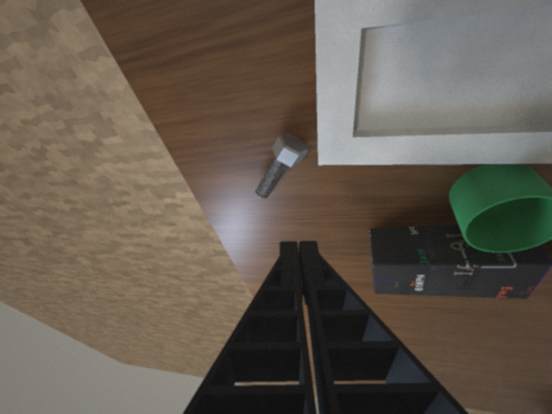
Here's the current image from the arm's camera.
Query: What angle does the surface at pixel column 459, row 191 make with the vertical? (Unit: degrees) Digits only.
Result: 2
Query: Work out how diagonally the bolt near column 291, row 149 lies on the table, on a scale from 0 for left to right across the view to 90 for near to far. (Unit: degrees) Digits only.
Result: 64
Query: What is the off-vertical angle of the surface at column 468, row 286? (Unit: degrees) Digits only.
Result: 90
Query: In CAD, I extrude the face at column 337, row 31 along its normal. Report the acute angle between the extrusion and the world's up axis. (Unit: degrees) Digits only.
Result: 0
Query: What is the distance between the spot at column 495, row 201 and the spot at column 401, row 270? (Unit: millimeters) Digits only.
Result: 77
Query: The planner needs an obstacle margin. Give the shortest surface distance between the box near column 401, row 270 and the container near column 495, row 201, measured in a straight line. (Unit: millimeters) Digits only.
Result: 9
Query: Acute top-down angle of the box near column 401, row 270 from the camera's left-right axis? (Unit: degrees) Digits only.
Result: 16
